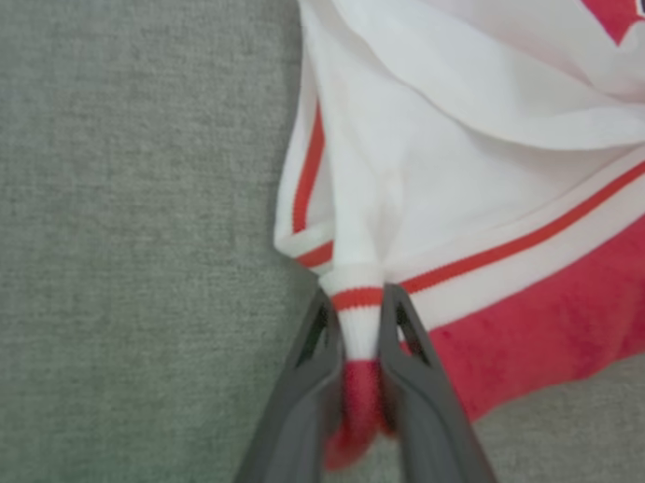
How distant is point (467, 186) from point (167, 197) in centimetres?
7.3

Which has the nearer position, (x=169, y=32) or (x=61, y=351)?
(x=61, y=351)

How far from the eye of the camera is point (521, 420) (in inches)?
4.62

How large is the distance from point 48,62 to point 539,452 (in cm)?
15.0

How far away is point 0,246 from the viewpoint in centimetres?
8.9

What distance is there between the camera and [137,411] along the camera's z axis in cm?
9.0

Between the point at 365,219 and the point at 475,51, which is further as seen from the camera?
the point at 475,51

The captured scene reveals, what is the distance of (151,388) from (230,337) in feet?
0.06

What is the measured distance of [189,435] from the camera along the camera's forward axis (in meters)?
0.09

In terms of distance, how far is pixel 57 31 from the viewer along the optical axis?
10.5cm

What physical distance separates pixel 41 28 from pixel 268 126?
0.181 ft

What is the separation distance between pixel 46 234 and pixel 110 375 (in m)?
0.03

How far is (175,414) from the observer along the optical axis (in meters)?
0.09

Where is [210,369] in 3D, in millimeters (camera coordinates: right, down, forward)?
(-22, 26, 93)

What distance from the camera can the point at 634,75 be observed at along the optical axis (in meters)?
0.13

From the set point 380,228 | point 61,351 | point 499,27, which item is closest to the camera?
point 61,351

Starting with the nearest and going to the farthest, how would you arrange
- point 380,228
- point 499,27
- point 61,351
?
point 61,351 → point 380,228 → point 499,27

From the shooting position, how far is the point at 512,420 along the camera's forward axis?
0.12 metres

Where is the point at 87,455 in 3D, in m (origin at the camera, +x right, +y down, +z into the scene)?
(-0.043, 0.039, 0.087)

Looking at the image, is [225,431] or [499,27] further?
[499,27]

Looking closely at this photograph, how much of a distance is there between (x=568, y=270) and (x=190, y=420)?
99 millimetres

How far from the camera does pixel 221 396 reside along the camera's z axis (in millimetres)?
94

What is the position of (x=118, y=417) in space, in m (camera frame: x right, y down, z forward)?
(-0.038, 0.033, 0.089)
